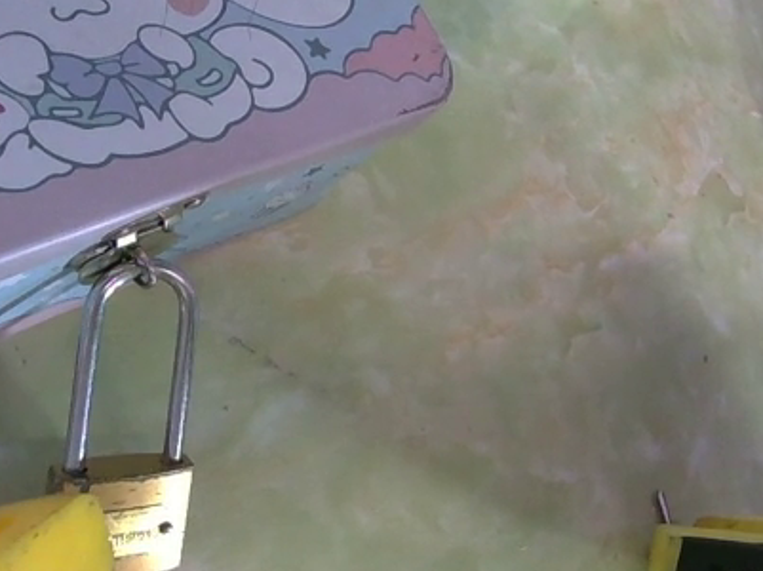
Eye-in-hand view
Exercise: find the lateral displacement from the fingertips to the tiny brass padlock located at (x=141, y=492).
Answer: 7.5 centimetres left.
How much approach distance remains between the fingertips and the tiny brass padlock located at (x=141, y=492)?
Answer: 4.9 centimetres.
